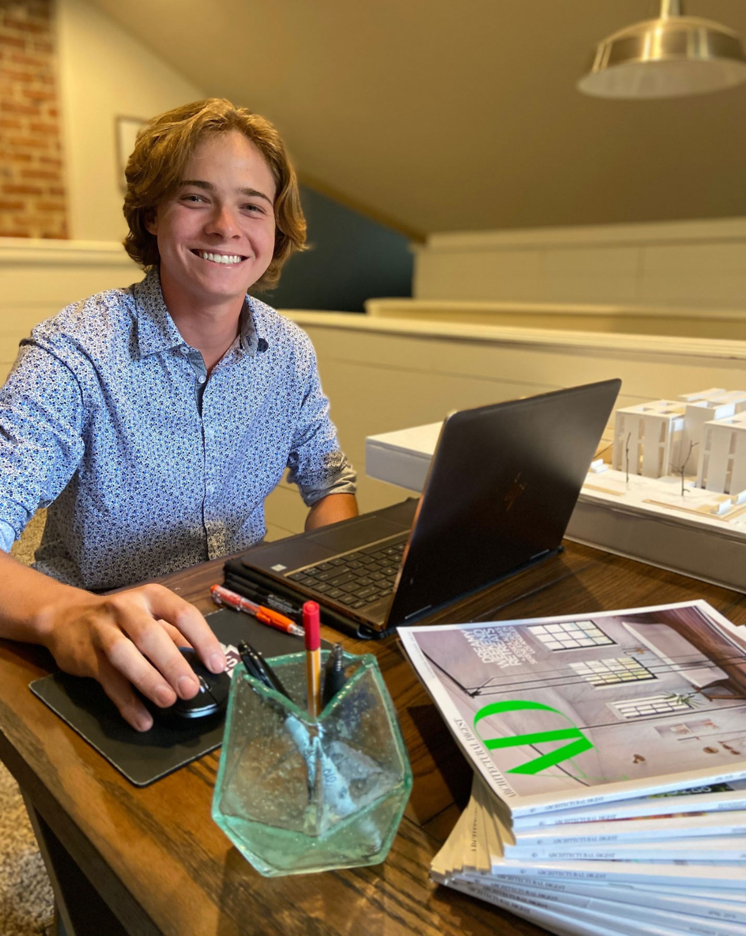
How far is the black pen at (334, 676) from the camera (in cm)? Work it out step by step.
Edges: (334, 645), (329, 702)
Physical span across the view ≈ 3.9 cm
Span in the image = sqrt((334 - 329)^2 + (702 - 645)^2) = 57 px
Focal length ≈ 720 px
Distance = focal length * physical span / span in the image = 720 * 3.9 / 57 = 49.3 cm
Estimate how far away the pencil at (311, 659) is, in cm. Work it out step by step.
Edges: (310, 600), (313, 718)
Physical span across the view ≈ 7.9 cm
Span in the image = sqrt((313 - 310)^2 + (718 - 600)^2) = 118 px
Distance = focal length * physical span / span in the image = 720 * 7.9 / 118 = 48.2 cm
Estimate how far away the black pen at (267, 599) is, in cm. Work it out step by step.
Edges: (225, 578), (301, 613)
Physical span across the view ≈ 9.3 cm
Span in the image = sqrt((301 - 225)^2 + (613 - 578)^2) = 84 px
Distance = focal length * physical span / span in the image = 720 * 9.3 / 84 = 79.7 cm
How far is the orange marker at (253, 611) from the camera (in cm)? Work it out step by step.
Edges: (210, 590), (304, 635)
Physical span across the view ≈ 11.0 cm
Span in the image = sqrt((304 - 210)^2 + (635 - 590)^2) = 104 px
Distance = focal length * physical span / span in the image = 720 * 11.0 / 104 = 76.2 cm
